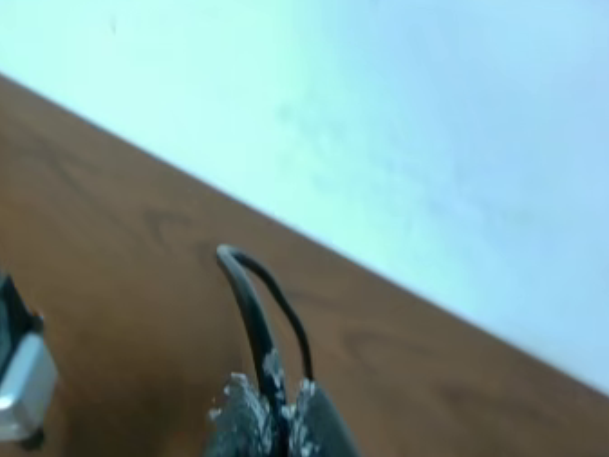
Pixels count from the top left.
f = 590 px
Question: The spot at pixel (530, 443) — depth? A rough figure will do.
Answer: Roughly 52 cm.

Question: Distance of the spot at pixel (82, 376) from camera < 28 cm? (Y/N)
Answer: N.

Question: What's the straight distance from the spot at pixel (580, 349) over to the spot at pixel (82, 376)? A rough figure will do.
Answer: Roughly 47 cm.

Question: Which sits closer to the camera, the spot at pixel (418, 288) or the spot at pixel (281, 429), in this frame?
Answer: The spot at pixel (281, 429).

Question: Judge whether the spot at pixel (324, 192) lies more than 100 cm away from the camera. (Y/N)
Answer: N.

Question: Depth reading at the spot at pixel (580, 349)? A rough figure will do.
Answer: Roughly 58 cm.

